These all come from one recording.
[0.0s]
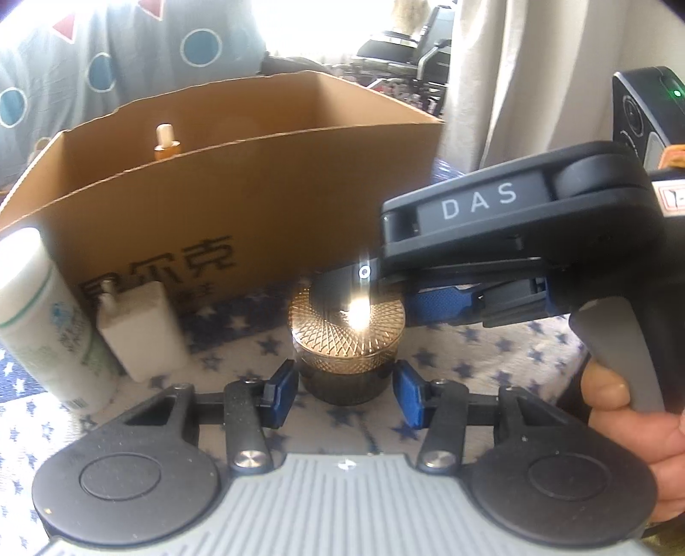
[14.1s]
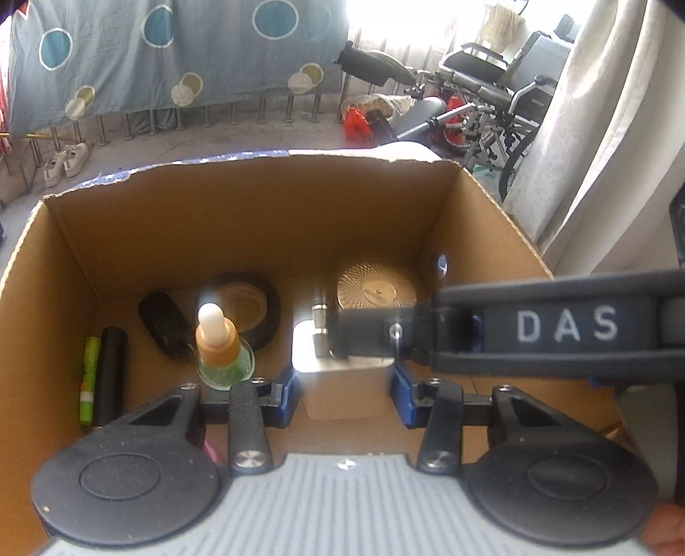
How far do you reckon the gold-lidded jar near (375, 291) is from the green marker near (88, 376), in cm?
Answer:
21.5
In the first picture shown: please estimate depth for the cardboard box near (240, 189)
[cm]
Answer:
17.2
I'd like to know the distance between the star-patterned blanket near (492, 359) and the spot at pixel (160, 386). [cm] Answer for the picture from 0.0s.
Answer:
23.1
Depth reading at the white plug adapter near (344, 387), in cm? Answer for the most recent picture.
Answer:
12.7
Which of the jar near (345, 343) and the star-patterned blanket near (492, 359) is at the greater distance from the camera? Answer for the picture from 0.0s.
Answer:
star-patterned blanket
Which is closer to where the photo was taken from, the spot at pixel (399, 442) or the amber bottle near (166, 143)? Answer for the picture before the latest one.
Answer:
spot at pixel (399, 442)
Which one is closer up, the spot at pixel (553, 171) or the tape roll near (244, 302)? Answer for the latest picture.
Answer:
tape roll near (244, 302)
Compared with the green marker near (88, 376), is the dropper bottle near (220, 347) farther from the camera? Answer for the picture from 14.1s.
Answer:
No.
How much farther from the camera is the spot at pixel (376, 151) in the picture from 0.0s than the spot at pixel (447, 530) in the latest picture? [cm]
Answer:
15.8
